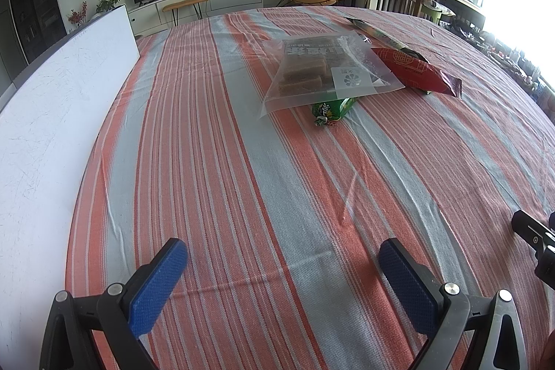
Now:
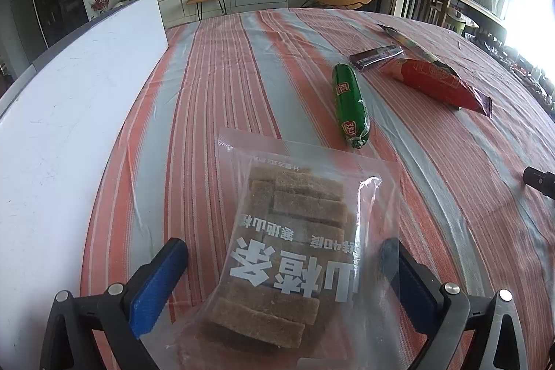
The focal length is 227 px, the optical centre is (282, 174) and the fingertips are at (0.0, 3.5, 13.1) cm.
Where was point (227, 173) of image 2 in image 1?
[189, 174]
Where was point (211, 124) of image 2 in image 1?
[176, 128]
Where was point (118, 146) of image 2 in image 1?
[94, 156]
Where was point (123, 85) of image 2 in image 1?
[96, 98]
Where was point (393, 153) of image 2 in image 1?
[355, 140]
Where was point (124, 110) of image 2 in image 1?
[98, 122]
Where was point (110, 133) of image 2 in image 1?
[86, 145]
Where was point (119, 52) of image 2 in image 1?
[90, 65]
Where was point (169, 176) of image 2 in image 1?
[138, 181]
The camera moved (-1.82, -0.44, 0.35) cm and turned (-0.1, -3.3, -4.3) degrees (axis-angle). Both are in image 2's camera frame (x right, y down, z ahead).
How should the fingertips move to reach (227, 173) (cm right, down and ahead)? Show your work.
Same point in image 1: (189, 174)
Lens distortion: too large to triangulate
Depth by eye ≈ 14.3 cm
Right of the camera = (x − centre x) × depth ÷ focal length = (227 − 282) × 14.3 ÷ 227 = -3.5 cm
Down from the camera = (y − centre y) × depth ÷ focal length = (173 − 174) × 14.3 ÷ 227 = -0.1 cm
From the fingertips = (right, down, depth) − fingertips = (-3.5, -0.1, 14.3) − (0.0, 3.5, 13.1) = (-3.5, -3.6, 1.2) cm
If I closed now, would that point be between the fingertips? no
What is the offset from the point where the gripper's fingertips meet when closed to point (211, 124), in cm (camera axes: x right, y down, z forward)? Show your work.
Same point in image 1: (176, 128)
Lens distortion: too large to triangulate
Depth by eye ≈ 17.1 cm
Right of the camera ≈ -5.6 cm
Down from the camera ≈ -4.1 cm
From the fingertips = (right, down, depth) − fingertips = (-5.6, -4.1, 17.1) − (0.0, 3.5, 13.1) = (-5.6, -7.6, 4.0) cm
If I closed now, would that point be between the fingertips? no
